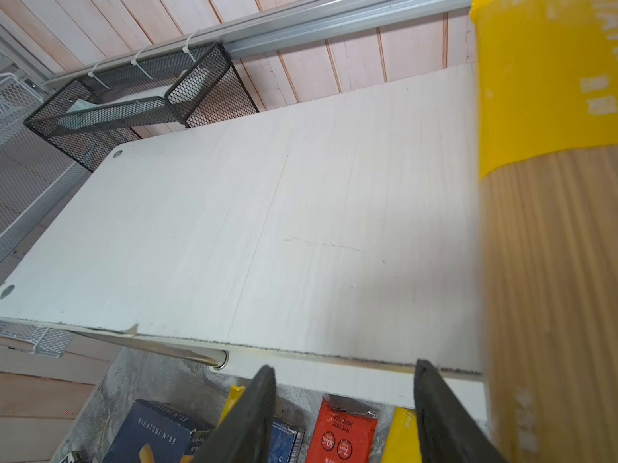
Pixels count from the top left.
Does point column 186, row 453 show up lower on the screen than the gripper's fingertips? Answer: Yes.
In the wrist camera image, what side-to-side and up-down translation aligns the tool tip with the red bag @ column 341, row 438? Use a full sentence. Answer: Lining the jaws up with the red bag @ column 341, row 438 requires a translation of 0.005 m to the right and 0.327 m down.
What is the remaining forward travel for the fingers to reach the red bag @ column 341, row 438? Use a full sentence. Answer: The gripper's remaining advance to be level with the red bag @ column 341, row 438 is 0.145 m.
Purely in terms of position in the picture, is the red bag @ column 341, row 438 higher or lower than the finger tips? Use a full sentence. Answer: In the picture, the red bag @ column 341, row 438 appears lower than the finger tips.
